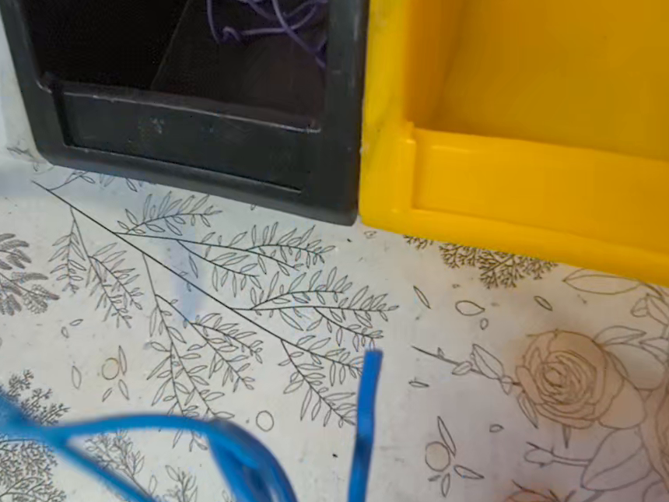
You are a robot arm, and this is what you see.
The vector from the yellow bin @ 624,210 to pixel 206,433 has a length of 0.127 metres.
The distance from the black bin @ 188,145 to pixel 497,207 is 0.096 metres.
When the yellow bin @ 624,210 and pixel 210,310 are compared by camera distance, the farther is pixel 210,310.
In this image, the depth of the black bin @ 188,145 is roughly 0.167 metres.
